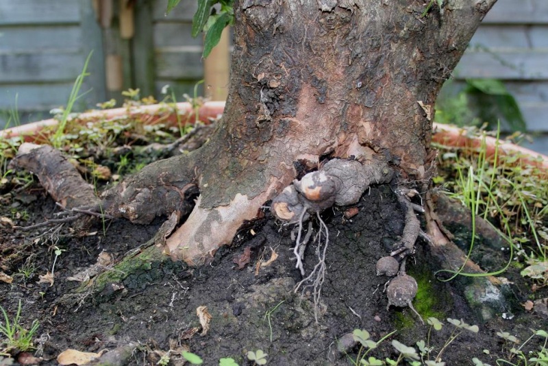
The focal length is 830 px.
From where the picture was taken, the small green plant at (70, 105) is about 32 inches away.
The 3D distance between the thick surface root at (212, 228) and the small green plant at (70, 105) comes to 11 inches.
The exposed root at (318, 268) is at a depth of 24 inches.
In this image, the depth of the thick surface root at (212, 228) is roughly 24 inches.
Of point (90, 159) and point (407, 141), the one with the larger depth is point (90, 159).
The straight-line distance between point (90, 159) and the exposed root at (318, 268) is 12 inches.
